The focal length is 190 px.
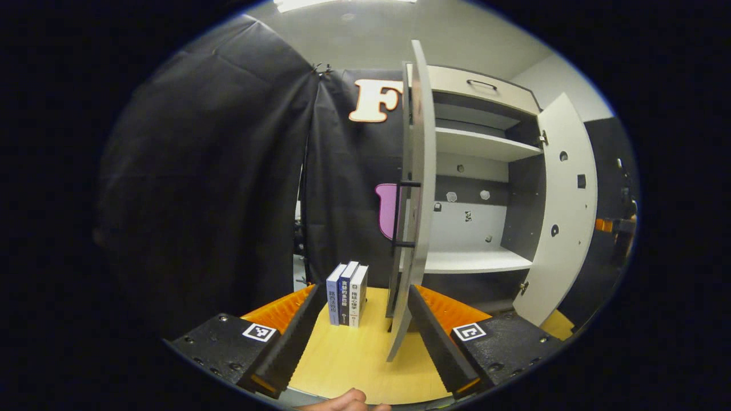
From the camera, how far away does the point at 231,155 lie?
40.7 centimetres

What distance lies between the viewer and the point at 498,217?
0.659 metres

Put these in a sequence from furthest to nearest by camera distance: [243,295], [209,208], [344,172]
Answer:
[344,172] > [243,295] > [209,208]

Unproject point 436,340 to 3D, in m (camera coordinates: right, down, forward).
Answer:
(0.038, 0.081, 0.068)

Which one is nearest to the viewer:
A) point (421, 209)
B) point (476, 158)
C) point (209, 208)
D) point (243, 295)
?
point (421, 209)

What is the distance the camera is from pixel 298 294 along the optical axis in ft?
0.404

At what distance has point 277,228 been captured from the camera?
704mm

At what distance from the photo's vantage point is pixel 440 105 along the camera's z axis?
0.520 metres

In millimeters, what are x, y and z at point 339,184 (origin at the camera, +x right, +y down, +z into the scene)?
(-120, -129, 835)

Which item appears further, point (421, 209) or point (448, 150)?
point (448, 150)

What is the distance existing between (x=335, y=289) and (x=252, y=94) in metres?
0.775

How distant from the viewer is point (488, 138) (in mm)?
424

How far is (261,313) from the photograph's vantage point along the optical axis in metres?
0.084

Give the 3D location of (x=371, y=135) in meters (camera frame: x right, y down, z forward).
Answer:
(0.028, -0.384, 0.785)

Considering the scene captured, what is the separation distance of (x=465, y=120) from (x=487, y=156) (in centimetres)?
19.6

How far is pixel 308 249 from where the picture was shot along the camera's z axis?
2.853ft

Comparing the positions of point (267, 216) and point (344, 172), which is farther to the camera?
point (344, 172)

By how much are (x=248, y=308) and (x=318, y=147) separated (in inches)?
34.34

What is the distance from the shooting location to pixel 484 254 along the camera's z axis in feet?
1.884

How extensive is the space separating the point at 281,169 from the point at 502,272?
41.77 inches

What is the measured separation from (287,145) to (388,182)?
484 mm

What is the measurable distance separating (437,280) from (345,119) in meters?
0.946

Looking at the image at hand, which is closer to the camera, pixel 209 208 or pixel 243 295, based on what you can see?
pixel 209 208
